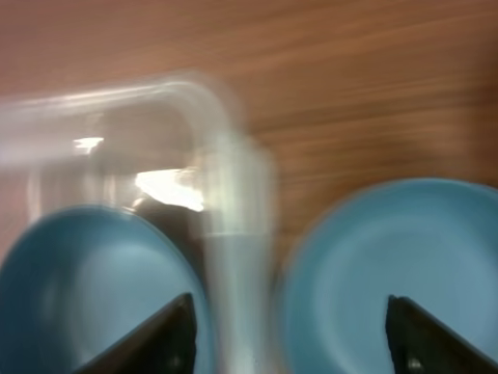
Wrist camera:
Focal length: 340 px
### If the camera pans right, will the container at (138, 147) drift toward the middle of the frame?
no

### If you stood in front of the camera, facing it, which way, right or left, would you turn your head to look straight at the blue bowl at (93, 270)?
right

